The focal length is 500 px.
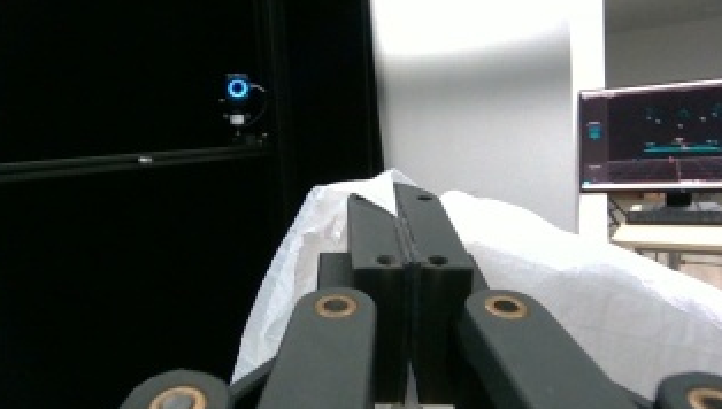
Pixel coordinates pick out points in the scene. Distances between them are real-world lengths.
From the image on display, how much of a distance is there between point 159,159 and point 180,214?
0.209 m

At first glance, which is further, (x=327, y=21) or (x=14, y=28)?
(x=327, y=21)

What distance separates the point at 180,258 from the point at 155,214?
0.536ft

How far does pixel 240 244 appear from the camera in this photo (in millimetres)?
1635

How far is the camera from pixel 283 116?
1.632 metres

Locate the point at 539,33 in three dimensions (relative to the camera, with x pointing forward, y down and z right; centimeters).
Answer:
(166.4, -56.9, 59.0)

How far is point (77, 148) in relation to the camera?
3.875 ft

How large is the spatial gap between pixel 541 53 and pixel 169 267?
1363 mm

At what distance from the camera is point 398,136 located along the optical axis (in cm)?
197.7

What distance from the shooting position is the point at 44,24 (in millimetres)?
1125

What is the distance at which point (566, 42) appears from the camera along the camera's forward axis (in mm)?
1635

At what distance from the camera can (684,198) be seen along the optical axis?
5.489 ft

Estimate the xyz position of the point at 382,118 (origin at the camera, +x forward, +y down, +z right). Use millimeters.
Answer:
(1994, -344, 85)

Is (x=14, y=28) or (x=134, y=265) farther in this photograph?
(x=134, y=265)

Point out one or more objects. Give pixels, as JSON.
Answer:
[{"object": "bag", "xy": [596, 302]}]

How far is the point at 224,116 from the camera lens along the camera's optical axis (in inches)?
61.06

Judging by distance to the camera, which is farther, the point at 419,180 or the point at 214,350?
the point at 419,180

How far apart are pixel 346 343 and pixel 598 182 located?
1855 mm
